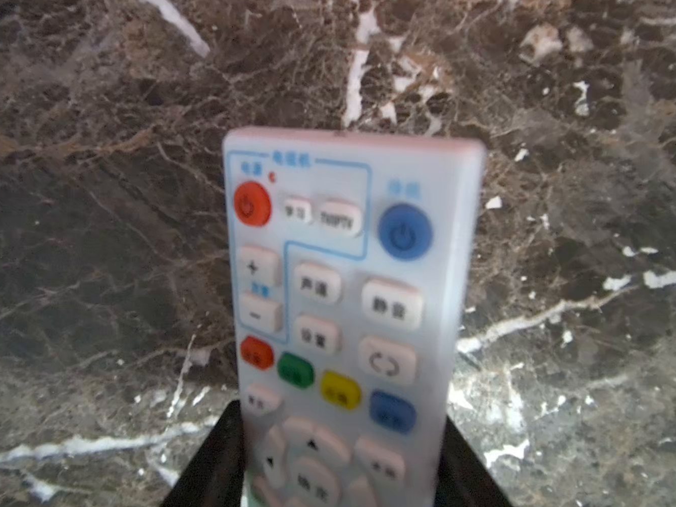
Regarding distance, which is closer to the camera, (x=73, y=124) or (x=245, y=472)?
(x=245, y=472)

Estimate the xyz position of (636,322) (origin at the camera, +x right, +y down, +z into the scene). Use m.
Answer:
(0.122, 0.026, 0.144)

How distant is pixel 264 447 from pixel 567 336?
12.4 cm

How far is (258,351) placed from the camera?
77 mm

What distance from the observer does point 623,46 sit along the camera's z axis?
5.03 inches

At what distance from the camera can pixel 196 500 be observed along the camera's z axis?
63 mm

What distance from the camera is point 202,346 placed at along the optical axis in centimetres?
12.8

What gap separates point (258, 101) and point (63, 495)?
0.15 m

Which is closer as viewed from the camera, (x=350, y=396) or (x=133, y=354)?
(x=350, y=396)

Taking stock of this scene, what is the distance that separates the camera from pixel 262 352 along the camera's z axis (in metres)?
0.08

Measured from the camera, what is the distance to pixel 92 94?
0.366 feet

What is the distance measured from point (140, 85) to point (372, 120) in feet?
0.27

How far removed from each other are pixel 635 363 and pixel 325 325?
5.95 inches

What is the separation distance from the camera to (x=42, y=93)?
110 millimetres

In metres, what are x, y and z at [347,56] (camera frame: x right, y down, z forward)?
(0.003, -0.067, 0.118)

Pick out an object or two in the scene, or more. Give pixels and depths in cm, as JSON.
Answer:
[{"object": "remote control", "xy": [350, 267], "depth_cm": 6.1}]

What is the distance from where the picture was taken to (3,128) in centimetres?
11.0

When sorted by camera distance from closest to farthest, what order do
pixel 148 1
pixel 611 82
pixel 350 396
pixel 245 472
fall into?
pixel 350 396, pixel 245 472, pixel 148 1, pixel 611 82
